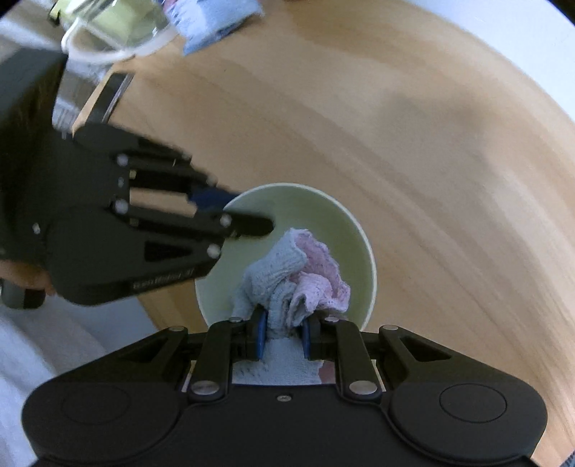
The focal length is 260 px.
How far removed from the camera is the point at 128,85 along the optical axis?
297 millimetres

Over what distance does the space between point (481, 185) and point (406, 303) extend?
4.96 inches

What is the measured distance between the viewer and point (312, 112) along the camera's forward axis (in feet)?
0.73

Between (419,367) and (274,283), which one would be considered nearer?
(419,367)

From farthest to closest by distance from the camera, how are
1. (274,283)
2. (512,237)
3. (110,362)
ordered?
(512,237)
(274,283)
(110,362)

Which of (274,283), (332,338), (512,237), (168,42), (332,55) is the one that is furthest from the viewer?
(168,42)

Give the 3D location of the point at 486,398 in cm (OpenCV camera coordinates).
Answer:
(4.7, 3.4, 4.2)

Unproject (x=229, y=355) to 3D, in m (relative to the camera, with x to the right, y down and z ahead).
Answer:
(-0.017, 0.031, 0.075)

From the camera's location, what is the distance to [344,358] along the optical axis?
7.2 centimetres

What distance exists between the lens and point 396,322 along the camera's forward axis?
0.20m

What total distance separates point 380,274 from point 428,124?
146 millimetres

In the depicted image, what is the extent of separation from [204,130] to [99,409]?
0.894 feet

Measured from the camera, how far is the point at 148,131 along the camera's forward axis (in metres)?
0.27

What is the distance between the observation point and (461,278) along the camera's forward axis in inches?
7.31

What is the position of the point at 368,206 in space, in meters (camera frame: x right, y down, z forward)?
(0.068, -0.039, 0.209)

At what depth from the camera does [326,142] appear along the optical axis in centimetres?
22.0

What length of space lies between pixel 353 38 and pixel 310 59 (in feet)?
0.19

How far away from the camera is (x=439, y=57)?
0.628 ft

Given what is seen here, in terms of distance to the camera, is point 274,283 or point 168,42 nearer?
point 274,283

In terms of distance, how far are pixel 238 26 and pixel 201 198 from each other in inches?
11.56

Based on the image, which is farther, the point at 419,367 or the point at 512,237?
the point at 512,237

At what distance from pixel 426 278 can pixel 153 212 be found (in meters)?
0.20

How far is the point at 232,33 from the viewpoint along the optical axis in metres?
0.26
